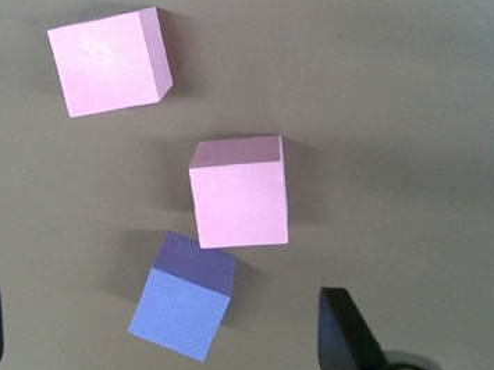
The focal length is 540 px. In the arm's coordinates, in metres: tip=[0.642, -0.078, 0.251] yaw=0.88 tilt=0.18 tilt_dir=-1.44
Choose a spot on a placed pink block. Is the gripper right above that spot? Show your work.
Placed pink block: pixel (237, 174)
Going straight down, the gripper lands at: (220, 123)
Gap right in the image ≈ 0.014 m
Gap up in the image ≈ -0.021 m
Image right, in the arm's axes = (cos(yaw), sin(yaw)) = (cos(0.88), sin(0.88)) = (0.637, 0.771)
Image up, in the arm's axes = (-sin(yaw), cos(yaw)) = (-0.771, 0.637)
Move = gap right × image right + gap up × image up = 0.014 × (0.637, 0.771) + (-0.021) × (-0.771, 0.637) = (0.025, -0.003) m
Target = tip + move = (0.642, -0.078) + (0.025, -0.003) = (0.667, -0.081) m
Distance to move = √(0.025² + (-0.003)²) = 0.025 m
Lined up (within 0.02 m)? 0.025 ≥ 0.02, so no
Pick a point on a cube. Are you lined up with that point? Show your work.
Cube: pixel (187, 292)
Going straight down, the gripper lands at: (220, 123)
Gap right in the image ≈ -0.021 m
Gap up in the image ≈ -0.112 m
Image right, in the arm's axes = (cos(yaw), sin(yaw)) = (cos(0.88), sin(0.88)) = (0.637, 0.771)
Image up, in the arm's axes = (-sin(yaw), cos(yaw)) = (-0.771, 0.637)
Move = gap right × image right + gap up × image up = -0.021 × (0.637, 0.771) + (-0.112) × (-0.771, 0.637) = (0.073, -0.088) m
Target = tip + move = (0.642, -0.078) + (0.073, -0.088) = (0.715, -0.166) m
Distance to move = √(0.073² + (-0.088)²) = 0.114 m
Lined up (within 0.02 m)? 0.114 ≥ 0.02, so no
